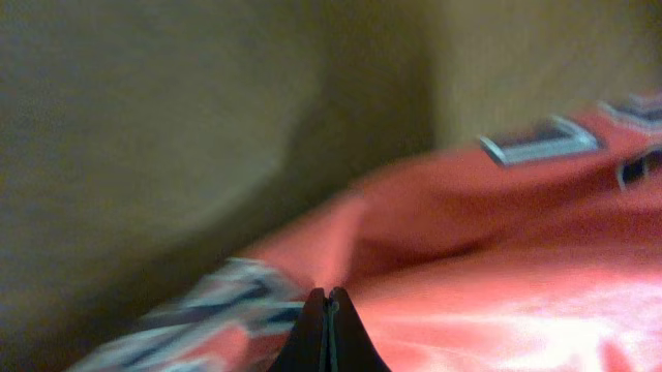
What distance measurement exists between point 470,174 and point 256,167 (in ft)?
0.266

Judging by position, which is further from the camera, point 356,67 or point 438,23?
point 438,23

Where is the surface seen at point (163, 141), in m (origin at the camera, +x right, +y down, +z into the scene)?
(-0.053, -0.015, 0.106)

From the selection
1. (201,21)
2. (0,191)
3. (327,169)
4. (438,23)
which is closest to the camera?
(0,191)

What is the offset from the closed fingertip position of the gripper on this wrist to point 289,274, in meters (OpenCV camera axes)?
(-0.013, -0.006, 0.010)

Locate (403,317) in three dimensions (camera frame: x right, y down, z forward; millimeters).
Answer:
(25, 46, 117)

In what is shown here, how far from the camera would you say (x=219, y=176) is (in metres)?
0.114

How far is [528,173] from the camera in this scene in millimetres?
127

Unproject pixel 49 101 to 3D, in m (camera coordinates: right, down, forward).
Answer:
(-0.078, -0.023, 0.091)

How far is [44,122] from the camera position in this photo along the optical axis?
0.297 ft

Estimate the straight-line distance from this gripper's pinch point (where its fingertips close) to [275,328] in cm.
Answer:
1.9

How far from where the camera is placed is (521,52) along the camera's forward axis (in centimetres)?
23.2

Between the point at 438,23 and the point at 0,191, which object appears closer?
the point at 0,191

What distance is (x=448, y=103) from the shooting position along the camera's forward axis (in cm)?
18.3

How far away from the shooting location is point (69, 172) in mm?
92

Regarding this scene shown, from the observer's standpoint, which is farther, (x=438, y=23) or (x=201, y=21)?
(x=438, y=23)

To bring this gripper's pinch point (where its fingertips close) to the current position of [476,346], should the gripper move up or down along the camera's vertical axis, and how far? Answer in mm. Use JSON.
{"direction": "down", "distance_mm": 30}

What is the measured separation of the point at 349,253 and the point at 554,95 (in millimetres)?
233

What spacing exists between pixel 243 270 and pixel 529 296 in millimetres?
101

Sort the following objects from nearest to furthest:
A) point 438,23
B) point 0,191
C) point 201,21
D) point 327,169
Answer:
point 0,191 < point 201,21 < point 327,169 < point 438,23

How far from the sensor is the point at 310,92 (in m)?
0.136

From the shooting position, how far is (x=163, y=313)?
0.325 ft

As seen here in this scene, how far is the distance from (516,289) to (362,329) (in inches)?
3.04

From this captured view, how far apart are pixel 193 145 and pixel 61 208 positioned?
40 mm

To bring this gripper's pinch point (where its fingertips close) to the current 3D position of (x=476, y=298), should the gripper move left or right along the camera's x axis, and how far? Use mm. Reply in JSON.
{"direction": "right", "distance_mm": 52}

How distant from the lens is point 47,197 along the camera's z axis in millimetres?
89

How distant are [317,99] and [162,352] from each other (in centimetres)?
10.2
